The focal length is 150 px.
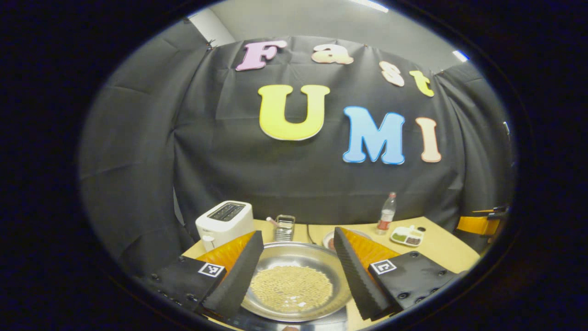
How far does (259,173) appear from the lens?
699 millimetres

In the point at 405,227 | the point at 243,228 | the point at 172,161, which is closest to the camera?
the point at 243,228

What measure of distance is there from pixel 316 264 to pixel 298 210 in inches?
15.39

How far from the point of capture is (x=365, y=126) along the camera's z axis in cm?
68.0

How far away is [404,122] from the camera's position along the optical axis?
658mm

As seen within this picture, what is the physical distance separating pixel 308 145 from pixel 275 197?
33.2cm

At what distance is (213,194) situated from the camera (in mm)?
711

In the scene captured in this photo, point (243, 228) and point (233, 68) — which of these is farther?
point (233, 68)

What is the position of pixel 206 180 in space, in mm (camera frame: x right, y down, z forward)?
(-483, 81, 703)

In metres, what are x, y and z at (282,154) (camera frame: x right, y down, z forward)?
(-0.053, -0.071, 0.692)

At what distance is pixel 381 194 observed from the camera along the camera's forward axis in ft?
2.229

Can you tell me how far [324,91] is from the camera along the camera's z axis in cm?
66.9

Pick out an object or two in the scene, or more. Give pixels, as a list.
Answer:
- pot (294, 280)

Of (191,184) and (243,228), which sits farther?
(191,184)

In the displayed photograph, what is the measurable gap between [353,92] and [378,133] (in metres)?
0.287

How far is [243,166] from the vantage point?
0.696 meters

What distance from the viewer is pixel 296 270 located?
1.026 ft

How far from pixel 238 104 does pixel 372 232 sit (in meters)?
1.018
